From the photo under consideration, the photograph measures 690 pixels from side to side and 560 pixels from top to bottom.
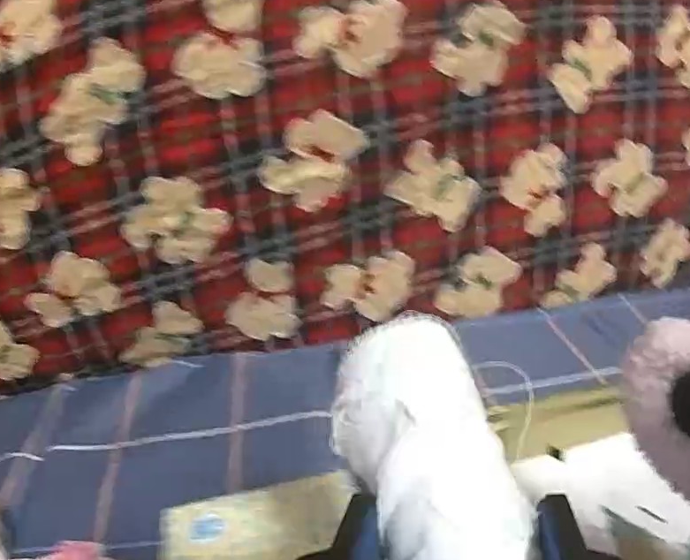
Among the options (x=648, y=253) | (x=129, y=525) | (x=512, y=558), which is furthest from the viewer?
(x=648, y=253)

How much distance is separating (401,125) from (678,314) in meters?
0.313

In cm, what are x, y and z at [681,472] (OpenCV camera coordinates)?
(9.8, 5.5, 12.9)

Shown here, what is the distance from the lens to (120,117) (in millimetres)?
343

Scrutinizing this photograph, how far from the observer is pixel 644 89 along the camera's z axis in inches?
15.89

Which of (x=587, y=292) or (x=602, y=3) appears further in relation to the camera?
(x=587, y=292)

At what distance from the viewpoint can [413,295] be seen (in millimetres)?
463

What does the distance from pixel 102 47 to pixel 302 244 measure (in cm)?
21.6

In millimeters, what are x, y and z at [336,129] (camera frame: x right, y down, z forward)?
(-9, -109, 383)

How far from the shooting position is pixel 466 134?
1.338ft

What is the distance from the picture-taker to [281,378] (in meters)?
0.407

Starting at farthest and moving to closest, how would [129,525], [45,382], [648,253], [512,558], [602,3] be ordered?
[648,253]
[45,382]
[602,3]
[129,525]
[512,558]

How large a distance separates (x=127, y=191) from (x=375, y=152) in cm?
18.3

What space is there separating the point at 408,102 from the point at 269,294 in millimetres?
183

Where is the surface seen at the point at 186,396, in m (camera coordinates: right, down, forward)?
(-0.124, 0.084, 0.397)

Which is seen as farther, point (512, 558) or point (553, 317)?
point (553, 317)

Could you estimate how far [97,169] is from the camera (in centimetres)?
35.5

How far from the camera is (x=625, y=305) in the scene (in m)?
0.463

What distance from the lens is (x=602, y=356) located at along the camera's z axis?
0.395 m

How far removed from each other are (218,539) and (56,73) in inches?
12.33

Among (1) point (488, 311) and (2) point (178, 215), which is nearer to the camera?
(2) point (178, 215)

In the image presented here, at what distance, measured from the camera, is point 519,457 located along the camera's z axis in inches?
11.19

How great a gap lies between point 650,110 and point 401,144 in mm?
229
